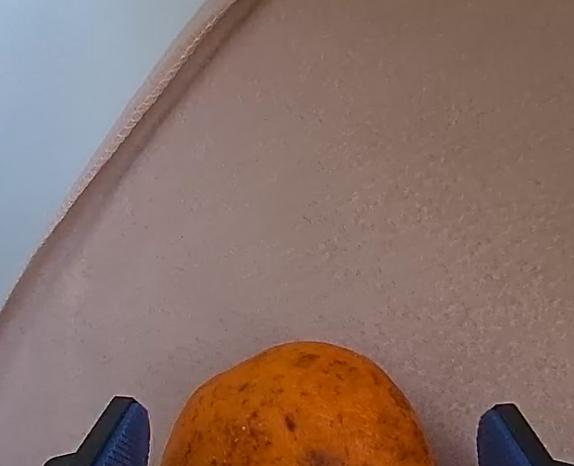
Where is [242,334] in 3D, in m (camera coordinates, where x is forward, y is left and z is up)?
(0.167, 0.014, -0.032)

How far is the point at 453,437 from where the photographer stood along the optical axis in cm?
12.9

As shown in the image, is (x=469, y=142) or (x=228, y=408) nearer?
(x=228, y=408)

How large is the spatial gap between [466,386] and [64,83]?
17.3 centimetres

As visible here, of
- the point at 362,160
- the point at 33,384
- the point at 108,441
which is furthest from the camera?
the point at 33,384

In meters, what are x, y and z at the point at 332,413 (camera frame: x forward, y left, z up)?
(0.104, -0.009, -0.037)

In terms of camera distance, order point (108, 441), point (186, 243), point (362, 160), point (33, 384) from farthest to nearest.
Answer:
point (33, 384) > point (186, 243) > point (362, 160) > point (108, 441)

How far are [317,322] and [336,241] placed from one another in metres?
0.025

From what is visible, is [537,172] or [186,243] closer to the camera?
[537,172]

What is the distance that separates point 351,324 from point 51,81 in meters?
0.139

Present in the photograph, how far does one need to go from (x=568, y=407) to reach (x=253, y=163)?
0.126m

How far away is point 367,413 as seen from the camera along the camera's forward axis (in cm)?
10.6

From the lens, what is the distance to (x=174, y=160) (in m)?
0.199

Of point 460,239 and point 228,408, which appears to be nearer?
point 228,408

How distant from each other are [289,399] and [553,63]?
0.394 ft

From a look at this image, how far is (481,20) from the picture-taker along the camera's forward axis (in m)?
0.152

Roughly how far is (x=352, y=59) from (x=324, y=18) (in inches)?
0.92

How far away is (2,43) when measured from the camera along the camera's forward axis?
0.514ft

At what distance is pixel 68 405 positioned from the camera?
7.78 inches

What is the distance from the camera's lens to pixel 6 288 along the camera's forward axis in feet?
0.732

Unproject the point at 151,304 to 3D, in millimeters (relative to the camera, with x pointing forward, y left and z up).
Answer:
(188, 50, -26)

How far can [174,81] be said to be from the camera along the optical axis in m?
0.205

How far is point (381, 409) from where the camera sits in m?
0.108
